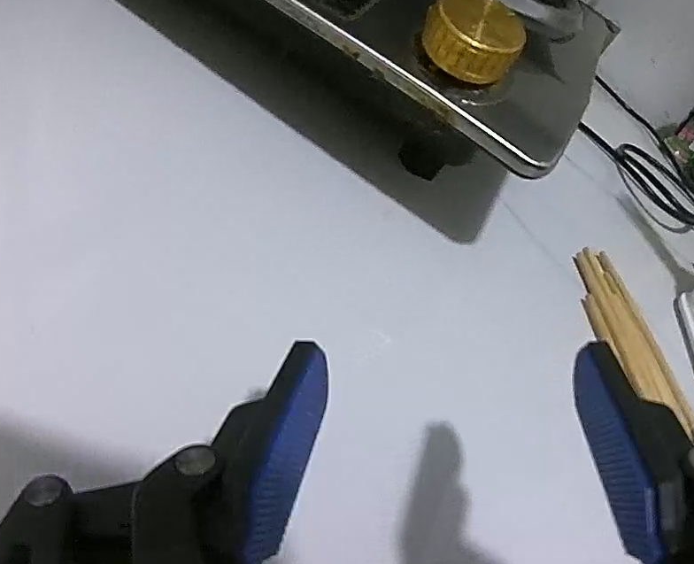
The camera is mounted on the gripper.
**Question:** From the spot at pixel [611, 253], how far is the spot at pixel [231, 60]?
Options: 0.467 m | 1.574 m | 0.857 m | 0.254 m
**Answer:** 0.254 m

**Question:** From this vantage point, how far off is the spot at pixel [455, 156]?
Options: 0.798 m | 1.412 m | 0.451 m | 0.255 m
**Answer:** 0.255 m

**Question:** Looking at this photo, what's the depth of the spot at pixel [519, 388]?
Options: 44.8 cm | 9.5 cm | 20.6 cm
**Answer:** 20.6 cm

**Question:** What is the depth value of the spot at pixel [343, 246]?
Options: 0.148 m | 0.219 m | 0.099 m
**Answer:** 0.219 m

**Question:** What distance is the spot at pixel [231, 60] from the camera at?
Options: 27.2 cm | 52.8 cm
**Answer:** 27.2 cm

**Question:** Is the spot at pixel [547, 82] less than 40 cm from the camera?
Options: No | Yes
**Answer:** Yes

